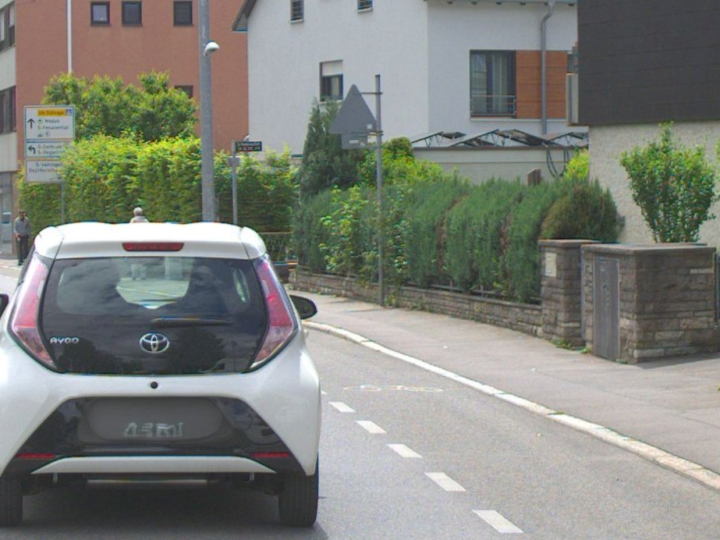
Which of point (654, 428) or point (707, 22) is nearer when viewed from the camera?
point (654, 428)

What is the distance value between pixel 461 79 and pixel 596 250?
35.1m

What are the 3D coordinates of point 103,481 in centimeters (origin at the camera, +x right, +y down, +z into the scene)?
(-116, 95, 1201)

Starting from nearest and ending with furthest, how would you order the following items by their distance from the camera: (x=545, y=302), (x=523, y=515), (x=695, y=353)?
1. (x=523, y=515)
2. (x=695, y=353)
3. (x=545, y=302)

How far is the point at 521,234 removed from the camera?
33.7 meters

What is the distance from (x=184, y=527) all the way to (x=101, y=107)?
6617 centimetres

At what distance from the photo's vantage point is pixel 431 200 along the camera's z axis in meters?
40.6

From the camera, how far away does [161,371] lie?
478 inches

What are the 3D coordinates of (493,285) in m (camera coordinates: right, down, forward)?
(1.77, 0.20, 35.64)

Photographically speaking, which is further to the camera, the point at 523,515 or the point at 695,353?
the point at 695,353

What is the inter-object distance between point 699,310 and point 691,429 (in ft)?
26.8

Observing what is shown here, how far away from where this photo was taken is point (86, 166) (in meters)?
78.6

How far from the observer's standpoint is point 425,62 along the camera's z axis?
65793 millimetres

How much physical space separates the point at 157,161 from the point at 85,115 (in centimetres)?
1072

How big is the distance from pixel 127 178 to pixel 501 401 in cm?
5009

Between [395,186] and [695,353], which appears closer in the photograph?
[695,353]

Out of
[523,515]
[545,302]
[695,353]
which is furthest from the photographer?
[545,302]

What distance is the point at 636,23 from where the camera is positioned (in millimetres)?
42478

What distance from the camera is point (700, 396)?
21.7 metres

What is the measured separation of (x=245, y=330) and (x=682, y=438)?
6.52 meters

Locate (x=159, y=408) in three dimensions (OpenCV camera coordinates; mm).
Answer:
(-906, 620, 12056)

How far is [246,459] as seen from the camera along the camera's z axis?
12.0 metres

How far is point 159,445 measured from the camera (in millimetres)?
12030
